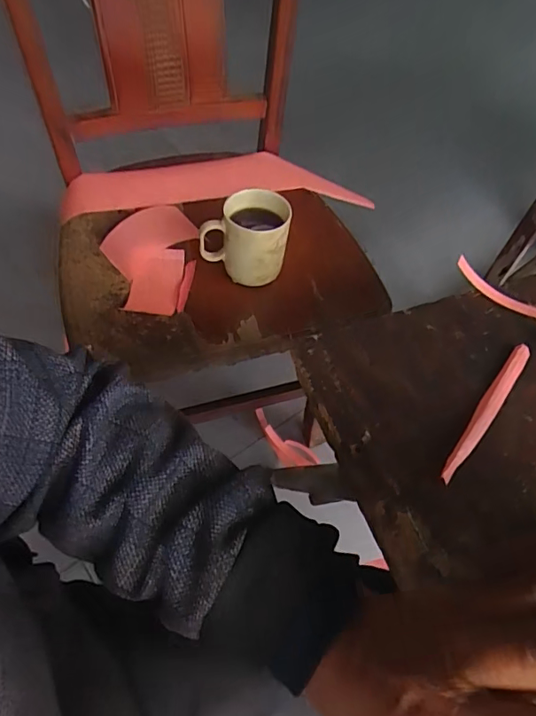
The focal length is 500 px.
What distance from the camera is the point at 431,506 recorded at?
355mm

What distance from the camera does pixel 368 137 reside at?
3.480 feet

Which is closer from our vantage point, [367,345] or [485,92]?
[367,345]

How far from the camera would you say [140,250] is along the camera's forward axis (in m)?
0.711

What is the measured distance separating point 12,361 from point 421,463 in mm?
285

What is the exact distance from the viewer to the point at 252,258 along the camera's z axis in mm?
638

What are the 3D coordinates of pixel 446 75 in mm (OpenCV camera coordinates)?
(345, -543, 1011)

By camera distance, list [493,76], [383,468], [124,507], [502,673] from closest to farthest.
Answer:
[502,673]
[124,507]
[383,468]
[493,76]

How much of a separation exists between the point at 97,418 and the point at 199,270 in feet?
1.406

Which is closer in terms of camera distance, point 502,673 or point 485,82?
point 502,673

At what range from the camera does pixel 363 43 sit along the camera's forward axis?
768 mm

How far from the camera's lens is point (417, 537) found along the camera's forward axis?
343 millimetres

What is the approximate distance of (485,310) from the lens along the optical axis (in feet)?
1.525

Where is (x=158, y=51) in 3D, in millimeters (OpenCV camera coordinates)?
(-166, -458, 768)

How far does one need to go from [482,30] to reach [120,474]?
104.6cm

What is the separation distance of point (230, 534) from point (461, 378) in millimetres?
249

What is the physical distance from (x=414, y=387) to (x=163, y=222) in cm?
45.5

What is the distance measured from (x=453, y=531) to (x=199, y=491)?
0.179 m

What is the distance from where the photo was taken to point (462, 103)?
110.8 cm

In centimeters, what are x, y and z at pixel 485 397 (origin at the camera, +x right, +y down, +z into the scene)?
(17.4, 3.2, 40.6)

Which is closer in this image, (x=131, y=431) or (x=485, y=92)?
(x=131, y=431)

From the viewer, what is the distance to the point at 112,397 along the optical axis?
0.307 meters

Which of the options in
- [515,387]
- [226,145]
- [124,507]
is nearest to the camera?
[124,507]
